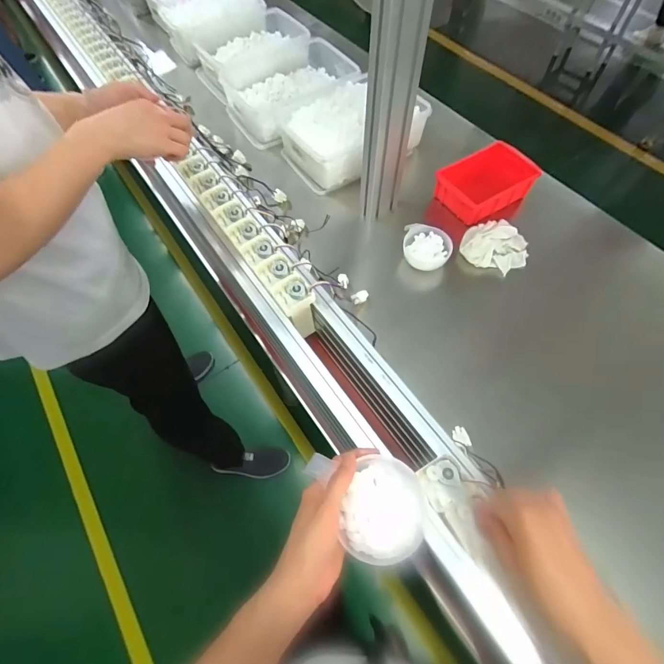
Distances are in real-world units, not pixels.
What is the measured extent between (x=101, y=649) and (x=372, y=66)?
1.934m

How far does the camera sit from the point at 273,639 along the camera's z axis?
0.302 m

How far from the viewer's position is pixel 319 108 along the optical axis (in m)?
0.906

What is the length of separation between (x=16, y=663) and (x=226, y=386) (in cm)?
111.3

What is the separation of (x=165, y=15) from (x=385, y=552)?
4.981ft

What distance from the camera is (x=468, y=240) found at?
791 millimetres

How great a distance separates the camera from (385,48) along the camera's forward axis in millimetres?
579

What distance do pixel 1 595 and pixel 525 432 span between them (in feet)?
5.994

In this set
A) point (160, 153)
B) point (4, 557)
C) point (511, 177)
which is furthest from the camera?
point (4, 557)

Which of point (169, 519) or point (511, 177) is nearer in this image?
point (511, 177)

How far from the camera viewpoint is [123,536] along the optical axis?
118.2 centimetres

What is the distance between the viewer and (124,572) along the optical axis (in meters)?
1.135

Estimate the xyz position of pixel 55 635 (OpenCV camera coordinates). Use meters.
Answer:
(-0.971, 1.067, 1.326)

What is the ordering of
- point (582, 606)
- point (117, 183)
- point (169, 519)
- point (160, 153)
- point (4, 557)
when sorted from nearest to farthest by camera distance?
point (582, 606), point (160, 153), point (169, 519), point (4, 557), point (117, 183)

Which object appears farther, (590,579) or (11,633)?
(11,633)

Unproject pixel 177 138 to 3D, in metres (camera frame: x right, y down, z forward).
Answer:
(-0.230, -0.289, 0.563)

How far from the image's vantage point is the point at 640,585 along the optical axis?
2.589 ft

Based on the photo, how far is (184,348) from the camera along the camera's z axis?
177.2cm

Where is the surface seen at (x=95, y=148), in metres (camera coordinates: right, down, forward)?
(-0.289, -0.224, 0.462)

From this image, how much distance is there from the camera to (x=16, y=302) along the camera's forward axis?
57.0 cm

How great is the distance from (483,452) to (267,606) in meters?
1.074

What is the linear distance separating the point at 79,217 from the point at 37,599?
1.516 m

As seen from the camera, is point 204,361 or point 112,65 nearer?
point 112,65
